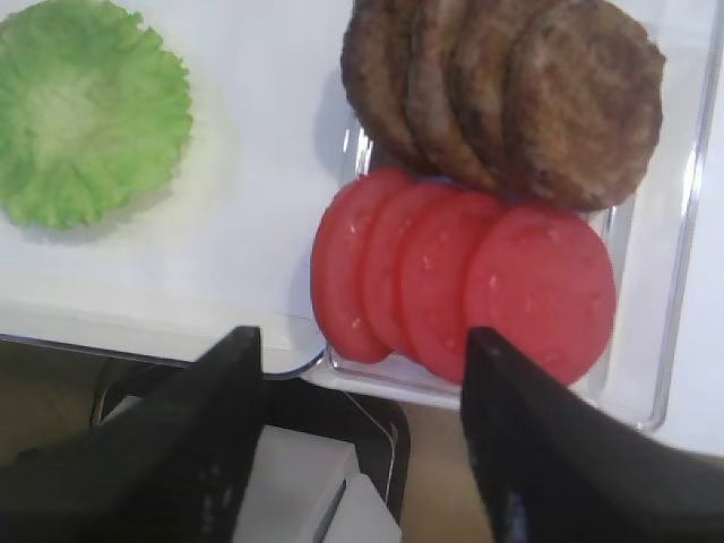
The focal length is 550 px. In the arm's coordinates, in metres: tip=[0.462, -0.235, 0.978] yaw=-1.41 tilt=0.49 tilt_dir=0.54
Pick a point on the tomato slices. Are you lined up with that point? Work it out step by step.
Tomato slices: pixel (475, 277)
Where the gripper would land: (409, 336)
Offset right in the image: about 0.025 m
Offset up in the image: about 0.023 m
Image right, in the arm's axes = (cos(yaw), sin(yaw)) = (cos(-1.41), sin(-1.41)) = (0.160, -0.987)
Image up, in the arm's axes = (-sin(yaw), cos(yaw)) = (0.987, 0.160)
Move = offset right * image right + offset up * image up = 0.025 * (0.160, -0.987) + 0.023 * (0.987, 0.160) = (0.027, -0.021) m
New position = tip + move = (0.462, -0.235) + (0.027, -0.021) = (0.489, -0.256) m
Distance to move = sqrt(0.027^2 + (-0.021)^2) = 0.034 m
Lined up (within 0.02 m)? 0.034 >= 0.02, so no
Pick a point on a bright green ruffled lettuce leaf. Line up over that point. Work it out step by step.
Bright green ruffled lettuce leaf: pixel (85, 108)
Where the gripper would land: (409, 336)
Offset right in the image: about -0.162 m
Offset up in the image: about 0.106 m
Image right, in the arm's axes = (cos(yaw), sin(yaw)) = (cos(-1.41), sin(-1.41)) = (0.160, -0.987)
Image up, in the arm's axes = (-sin(yaw), cos(yaw)) = (0.987, 0.160)
Move = offset right * image right + offset up * image up = -0.162 * (0.160, -0.987) + 0.106 * (0.987, 0.160) = (0.079, 0.177) m
New position = tip + move = (0.462, -0.235) + (0.079, 0.177) = (0.541, -0.058) m
Distance to move = sqrt(0.079^2 + 0.177^2) = 0.194 m
Lined up before the move (within 0.02 m)? 0.194 >= 0.02, so no
